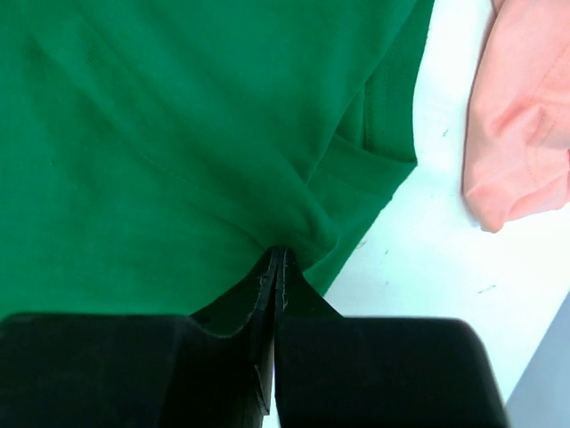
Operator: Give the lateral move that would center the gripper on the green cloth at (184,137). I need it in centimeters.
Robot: 3.1 centimeters left
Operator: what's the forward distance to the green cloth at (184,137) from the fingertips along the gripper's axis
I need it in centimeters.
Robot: 1.3 centimeters
